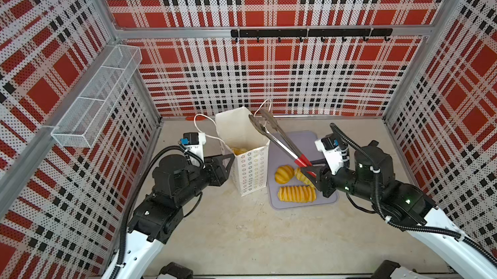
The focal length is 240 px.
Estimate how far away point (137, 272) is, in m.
0.442
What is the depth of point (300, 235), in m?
0.864
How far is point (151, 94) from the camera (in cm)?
115.3
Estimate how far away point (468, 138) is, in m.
0.783
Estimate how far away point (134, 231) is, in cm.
46.8
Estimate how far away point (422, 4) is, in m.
0.855
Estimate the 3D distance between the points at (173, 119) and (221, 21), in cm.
59.1
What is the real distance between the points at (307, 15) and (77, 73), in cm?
78.7
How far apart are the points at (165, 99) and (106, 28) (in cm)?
38.3
